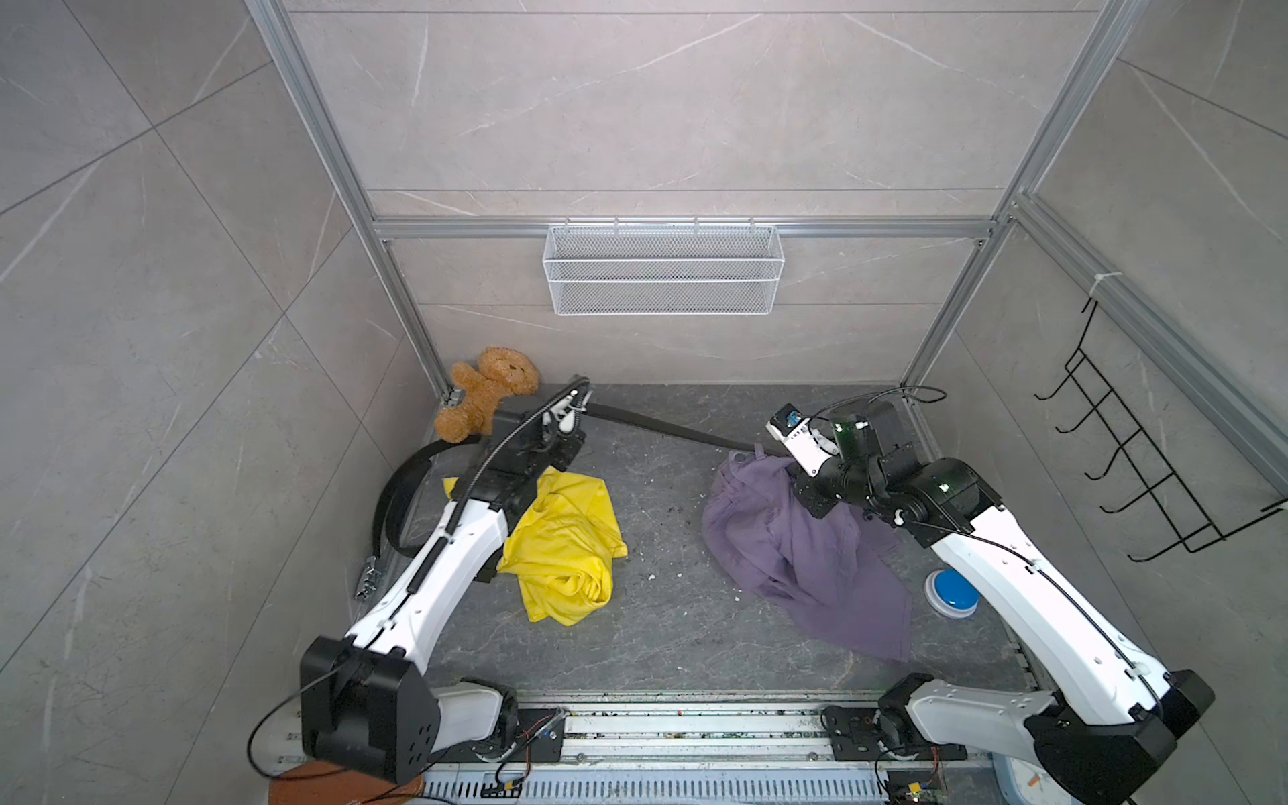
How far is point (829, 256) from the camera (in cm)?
99.8
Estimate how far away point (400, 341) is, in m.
1.081
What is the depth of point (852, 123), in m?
0.809
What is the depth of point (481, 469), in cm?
53.9
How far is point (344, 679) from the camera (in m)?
0.433
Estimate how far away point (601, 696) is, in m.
0.806
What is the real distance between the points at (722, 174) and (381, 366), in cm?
78.0
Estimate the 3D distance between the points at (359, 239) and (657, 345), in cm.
63.5
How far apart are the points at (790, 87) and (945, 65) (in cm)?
23.8
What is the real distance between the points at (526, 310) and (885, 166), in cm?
75.7
